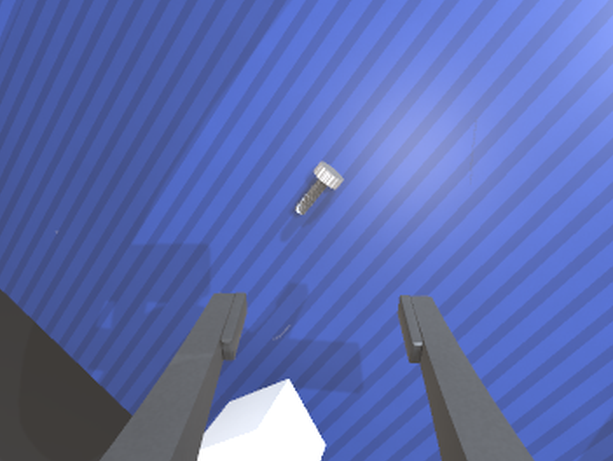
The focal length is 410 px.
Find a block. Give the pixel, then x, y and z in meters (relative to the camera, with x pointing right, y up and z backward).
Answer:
(261,453), at (-0.017, -0.088, -0.164)

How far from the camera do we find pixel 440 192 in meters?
0.158

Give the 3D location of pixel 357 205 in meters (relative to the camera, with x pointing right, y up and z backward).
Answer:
(0.022, 0.011, -0.169)

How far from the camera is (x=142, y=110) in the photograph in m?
0.191

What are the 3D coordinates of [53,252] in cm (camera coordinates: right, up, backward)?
(-13.5, -1.2, -22.5)

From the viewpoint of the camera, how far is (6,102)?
214 mm

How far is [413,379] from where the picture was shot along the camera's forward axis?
0.178 metres

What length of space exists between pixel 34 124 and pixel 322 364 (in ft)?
0.612

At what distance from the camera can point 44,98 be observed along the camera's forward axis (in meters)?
0.206

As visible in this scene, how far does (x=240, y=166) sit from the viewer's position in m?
0.182

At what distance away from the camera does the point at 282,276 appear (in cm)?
18.7

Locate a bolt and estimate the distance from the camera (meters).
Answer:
(318, 189), 0.165 meters

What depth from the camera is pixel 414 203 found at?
162 mm
